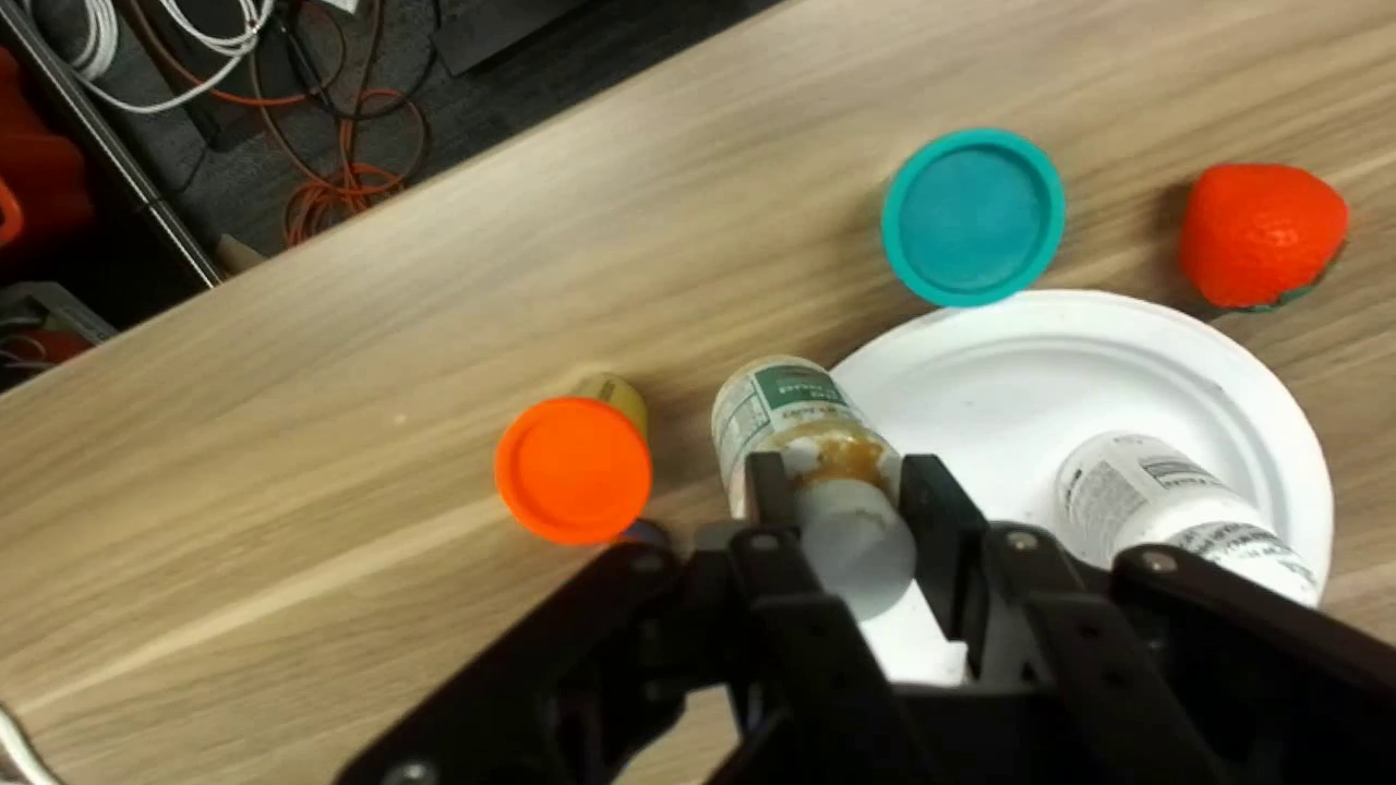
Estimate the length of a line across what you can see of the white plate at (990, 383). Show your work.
Physical size: about 17.4 cm
Edge pixels: (841, 363), (1324, 463)
Size in the image = sqrt((1324 - 841)^2 + (463 - 363)^2) = 493 px
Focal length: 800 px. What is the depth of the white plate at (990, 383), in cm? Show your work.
Depth = focal length * physical size / size in the image = 800 * 17.4 / 493 = 28.2 cm
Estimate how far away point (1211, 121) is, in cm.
26.6
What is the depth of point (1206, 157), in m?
0.270
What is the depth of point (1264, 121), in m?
0.265
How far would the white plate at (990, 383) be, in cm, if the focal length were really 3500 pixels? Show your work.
Depth = focal length * physical size / size in the image = 3500 * 17.4 / 493 = 123.5 cm
